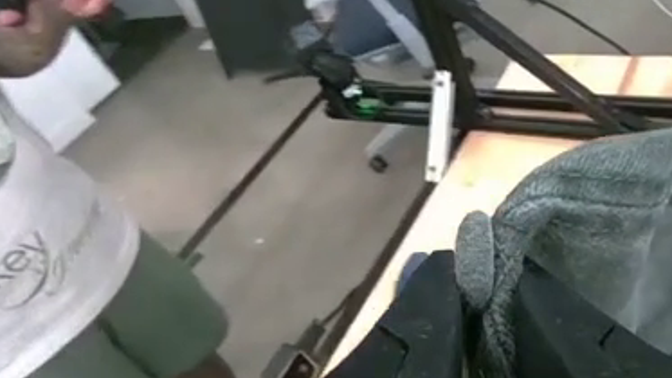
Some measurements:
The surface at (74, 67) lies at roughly 13.7 ft from the camera.
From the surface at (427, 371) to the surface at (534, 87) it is 2.8 ft.
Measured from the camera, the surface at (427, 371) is 0.2 ft away.
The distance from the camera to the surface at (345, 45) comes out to 6.5 ft.
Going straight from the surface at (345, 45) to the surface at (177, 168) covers 4.9 ft.
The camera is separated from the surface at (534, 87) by 2.8 ft.
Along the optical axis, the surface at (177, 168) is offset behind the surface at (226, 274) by 2.7 ft.
